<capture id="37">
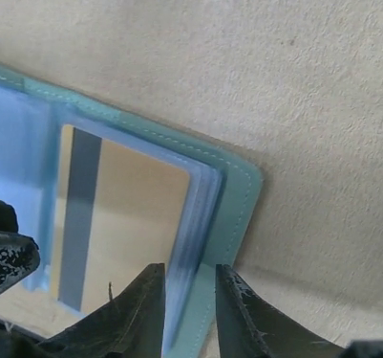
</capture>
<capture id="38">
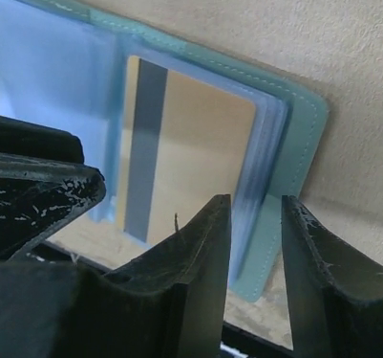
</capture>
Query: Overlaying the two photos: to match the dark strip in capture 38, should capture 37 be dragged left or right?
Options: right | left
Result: right
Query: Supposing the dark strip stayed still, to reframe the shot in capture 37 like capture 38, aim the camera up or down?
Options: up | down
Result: down
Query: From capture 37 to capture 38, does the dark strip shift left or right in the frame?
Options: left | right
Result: right
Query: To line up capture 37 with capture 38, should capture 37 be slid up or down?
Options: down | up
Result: up
